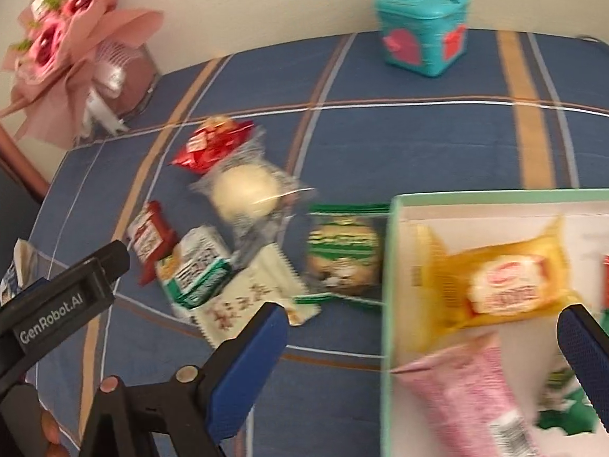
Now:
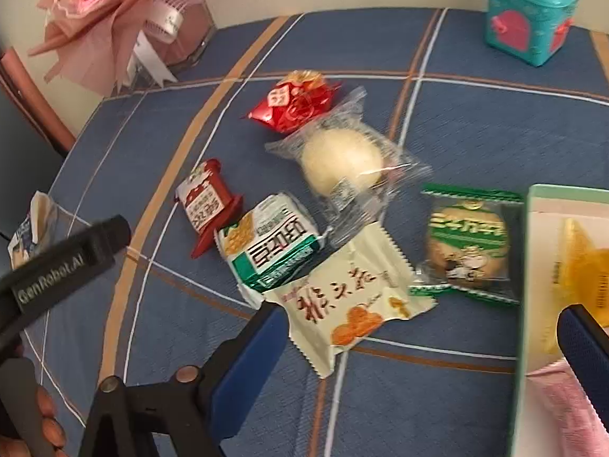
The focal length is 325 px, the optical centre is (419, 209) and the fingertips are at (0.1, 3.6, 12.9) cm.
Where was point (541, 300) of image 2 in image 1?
[402, 302]
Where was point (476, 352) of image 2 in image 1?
[356, 352]
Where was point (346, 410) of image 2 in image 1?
[259, 406]
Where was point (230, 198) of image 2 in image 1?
[166, 233]
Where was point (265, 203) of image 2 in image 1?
[189, 235]
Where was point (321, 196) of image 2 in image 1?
[227, 225]
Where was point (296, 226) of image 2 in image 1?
[211, 252]
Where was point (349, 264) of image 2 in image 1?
[250, 280]
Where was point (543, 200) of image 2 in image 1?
[410, 209]
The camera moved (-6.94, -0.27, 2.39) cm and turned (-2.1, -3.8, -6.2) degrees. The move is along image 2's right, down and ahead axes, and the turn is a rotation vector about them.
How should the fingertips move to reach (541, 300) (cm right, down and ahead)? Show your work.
Match in image 1: (402, 302)
Lens distortion: too large to triangulate
Depth by eye: about 18.1 cm
Right of the camera: about 7.3 cm
Down from the camera: about 5.5 cm
Offset = (right, down, depth) - fingertips = (7.3, 5.5, 18.1) - (0.1, 3.6, 12.9) = (7.2, 1.9, 5.2) cm
Would the fingertips close on that exact spot? no
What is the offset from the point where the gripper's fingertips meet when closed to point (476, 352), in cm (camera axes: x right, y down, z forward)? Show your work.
Match in image 1: (356, 352)
Lens distortion: too large to triangulate
Depth by eye: about 17.8 cm
Right of the camera: about 3.4 cm
Down from the camera: about 8.5 cm
Offset = (right, down, depth) - fingertips = (3.4, 8.5, 17.8) - (0.1, 3.6, 12.9) = (3.3, 4.9, 4.9) cm
Would the fingertips close on that exact spot? no
